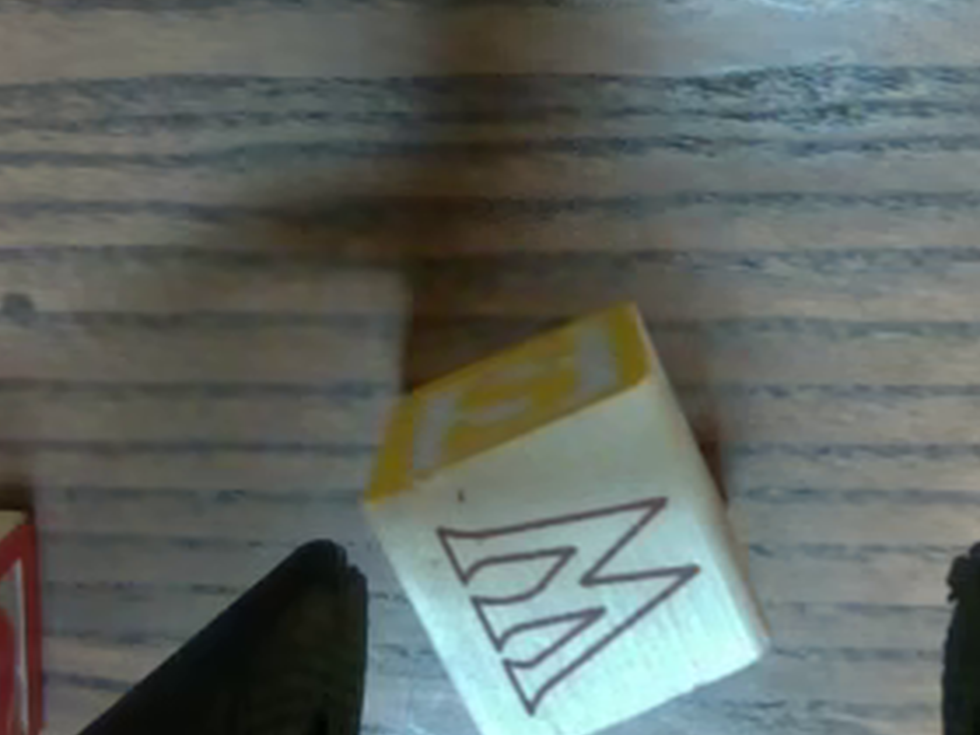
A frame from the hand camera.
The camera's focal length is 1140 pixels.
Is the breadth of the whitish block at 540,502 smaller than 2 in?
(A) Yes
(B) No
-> (A)
